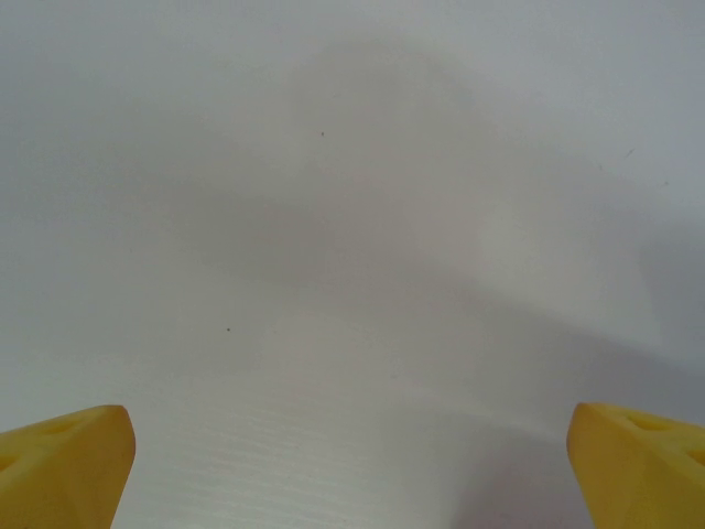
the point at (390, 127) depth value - 10.9 inches
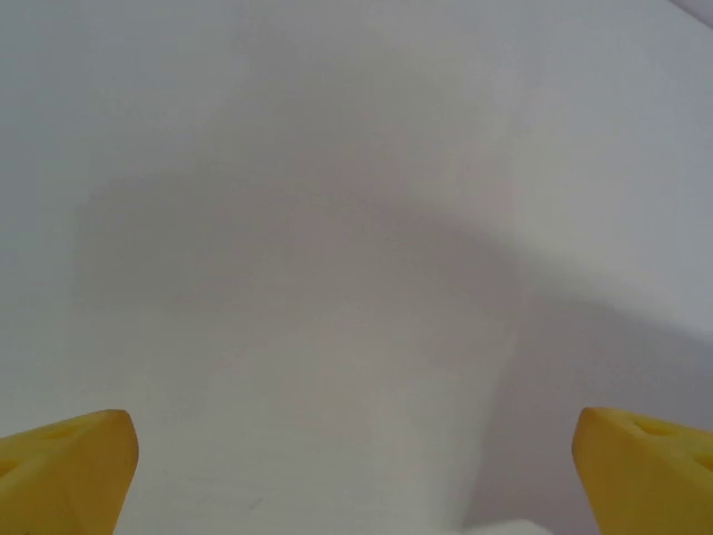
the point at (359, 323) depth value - 6.1 inches
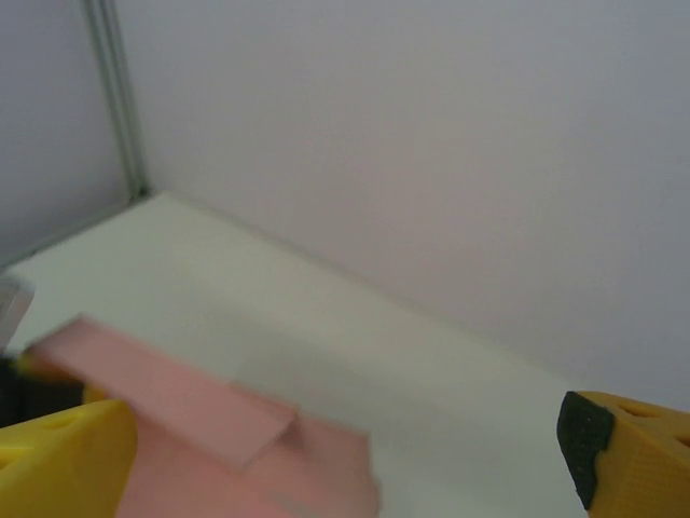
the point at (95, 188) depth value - 30.7 inches
